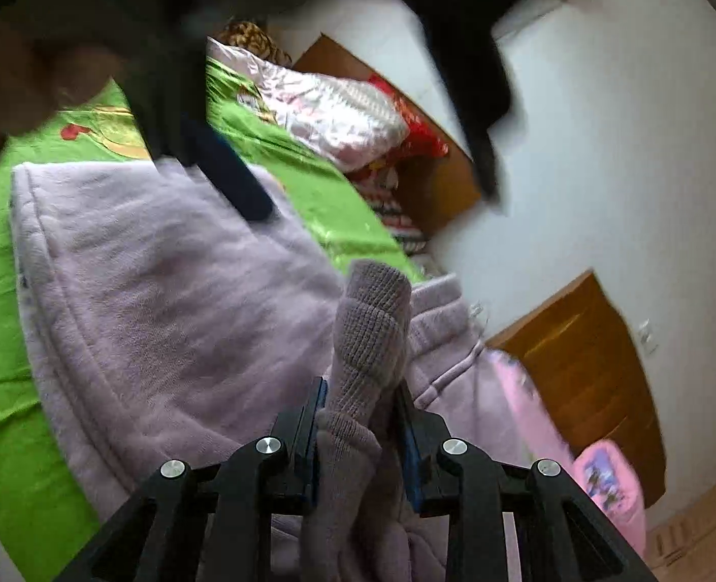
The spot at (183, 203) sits 14 cm from the camera.
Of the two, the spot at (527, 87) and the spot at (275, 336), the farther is the spot at (527, 87).
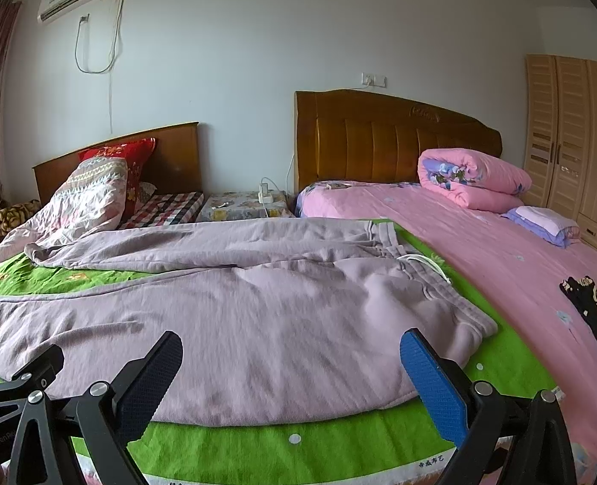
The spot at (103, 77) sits 118 cm from the camera.
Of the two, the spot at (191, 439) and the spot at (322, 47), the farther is the spot at (322, 47).
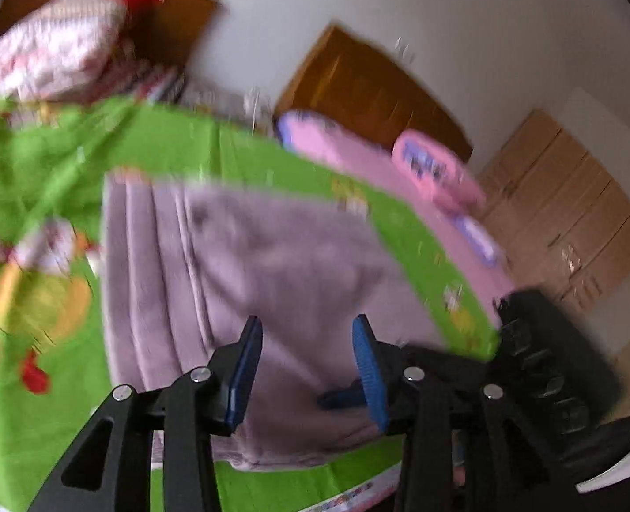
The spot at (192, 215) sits 17 cm from the camera.
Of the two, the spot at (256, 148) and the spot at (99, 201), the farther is the spot at (256, 148).
